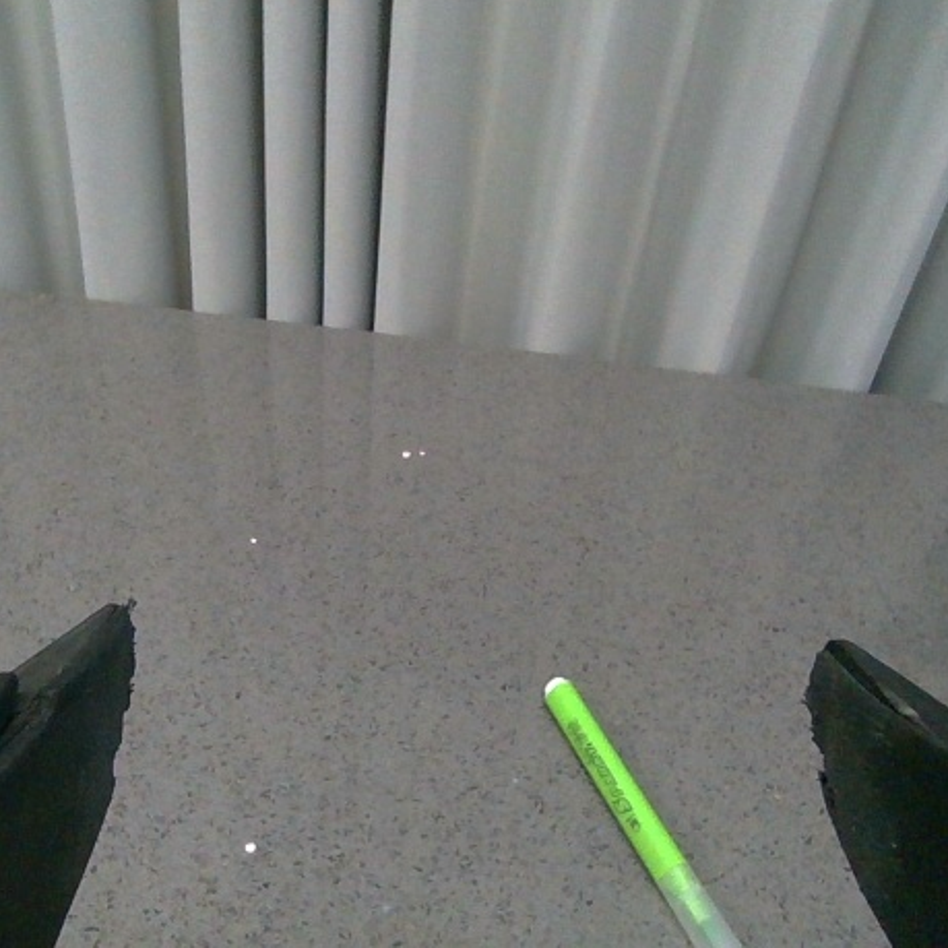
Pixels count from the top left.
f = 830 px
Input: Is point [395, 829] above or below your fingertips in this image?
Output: Point [395, 829] appears below the fingertips in the image.
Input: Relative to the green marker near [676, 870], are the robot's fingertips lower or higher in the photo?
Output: In the photo, the robot's fingertips appear higher than the green marker near [676, 870].
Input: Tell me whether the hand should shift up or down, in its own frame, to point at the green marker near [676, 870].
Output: Move down.
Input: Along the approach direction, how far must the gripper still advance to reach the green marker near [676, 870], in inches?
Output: I'd say 4.5 in.
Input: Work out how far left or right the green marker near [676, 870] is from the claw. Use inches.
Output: Best guess: 3.9 in right.
